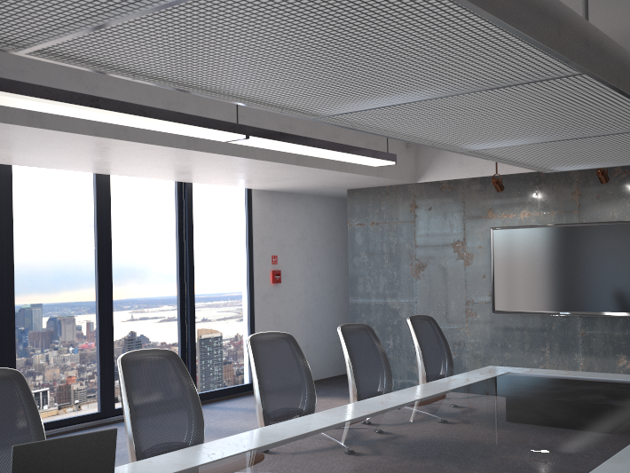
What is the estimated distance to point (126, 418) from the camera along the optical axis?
12.0ft

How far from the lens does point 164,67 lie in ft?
9.55

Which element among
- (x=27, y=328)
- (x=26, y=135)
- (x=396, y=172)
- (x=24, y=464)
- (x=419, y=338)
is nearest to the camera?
(x=24, y=464)

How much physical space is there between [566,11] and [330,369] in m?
8.67

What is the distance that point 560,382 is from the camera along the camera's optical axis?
5.38 metres

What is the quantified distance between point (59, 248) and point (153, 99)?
2.29 metres

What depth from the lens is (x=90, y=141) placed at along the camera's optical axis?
586 cm

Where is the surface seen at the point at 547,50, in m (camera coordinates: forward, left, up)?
(2.76, -0.80, 0.64)

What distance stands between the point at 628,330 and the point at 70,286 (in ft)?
18.4

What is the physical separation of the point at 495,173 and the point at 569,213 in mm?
945

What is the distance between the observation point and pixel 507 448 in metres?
3.47

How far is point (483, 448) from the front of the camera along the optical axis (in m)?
3.48

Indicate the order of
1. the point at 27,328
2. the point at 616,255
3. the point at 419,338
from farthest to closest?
the point at 616,255
the point at 27,328
the point at 419,338

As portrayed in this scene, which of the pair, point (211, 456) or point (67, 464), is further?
point (211, 456)

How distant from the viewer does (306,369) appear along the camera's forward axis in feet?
16.1

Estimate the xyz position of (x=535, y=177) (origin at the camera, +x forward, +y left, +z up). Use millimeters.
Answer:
(8624, -2381, 630)

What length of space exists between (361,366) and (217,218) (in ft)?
14.8

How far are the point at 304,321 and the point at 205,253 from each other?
2.08 m

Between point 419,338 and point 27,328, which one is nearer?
point 419,338

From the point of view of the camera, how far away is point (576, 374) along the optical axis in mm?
5677

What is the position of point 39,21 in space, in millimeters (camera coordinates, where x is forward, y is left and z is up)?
(2332, 819, 638)

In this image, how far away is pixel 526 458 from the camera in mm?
3295

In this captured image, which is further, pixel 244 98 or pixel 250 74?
pixel 244 98
